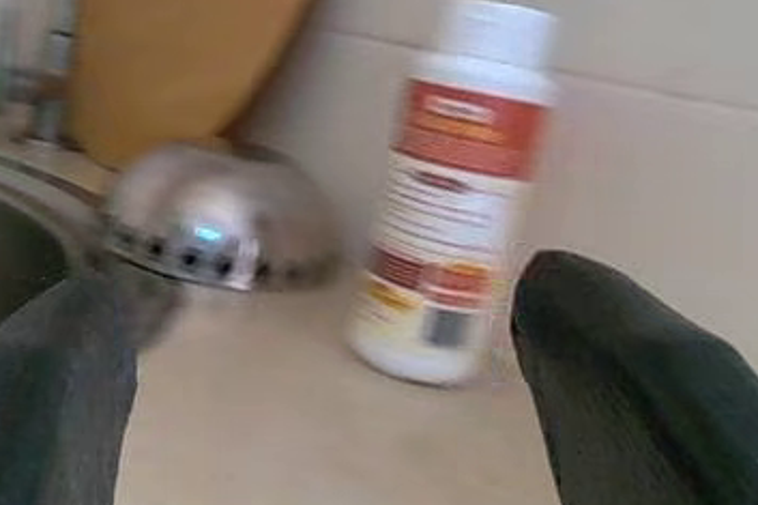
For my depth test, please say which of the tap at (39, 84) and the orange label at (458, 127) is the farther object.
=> The tap.
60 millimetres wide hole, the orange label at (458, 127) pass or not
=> Yes.
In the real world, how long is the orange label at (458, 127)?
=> About 1.9 inches.
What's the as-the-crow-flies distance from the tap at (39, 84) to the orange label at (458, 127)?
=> About 14.6 inches.
